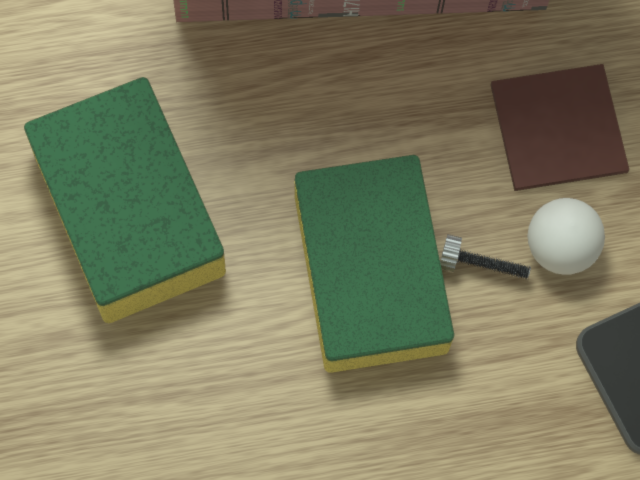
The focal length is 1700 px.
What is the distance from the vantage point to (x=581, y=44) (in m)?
0.941

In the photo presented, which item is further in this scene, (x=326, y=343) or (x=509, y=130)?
(x=509, y=130)

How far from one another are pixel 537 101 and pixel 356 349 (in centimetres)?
17.9

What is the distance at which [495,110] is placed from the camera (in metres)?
0.928

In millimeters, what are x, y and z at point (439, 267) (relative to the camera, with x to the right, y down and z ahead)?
(61, 14, 867)

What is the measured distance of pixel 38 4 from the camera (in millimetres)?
940

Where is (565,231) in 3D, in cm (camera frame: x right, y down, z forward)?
(12.5, -0.4, 86.6)

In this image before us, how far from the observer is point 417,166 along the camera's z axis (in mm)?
883

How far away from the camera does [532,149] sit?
916mm

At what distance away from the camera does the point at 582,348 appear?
0.879 meters

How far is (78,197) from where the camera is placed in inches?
34.02

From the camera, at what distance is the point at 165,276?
85.3 cm

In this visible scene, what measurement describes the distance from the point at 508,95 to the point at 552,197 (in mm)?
61

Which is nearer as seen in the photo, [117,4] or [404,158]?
[404,158]

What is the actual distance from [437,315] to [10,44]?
0.281 metres

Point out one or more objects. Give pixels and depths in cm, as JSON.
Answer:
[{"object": "tile", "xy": [559, 127], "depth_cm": 92.0}, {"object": "sponge", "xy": [372, 263], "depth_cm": 86.6}]

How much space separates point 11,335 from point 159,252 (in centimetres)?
9.4

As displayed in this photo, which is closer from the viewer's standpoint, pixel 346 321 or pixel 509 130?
pixel 346 321
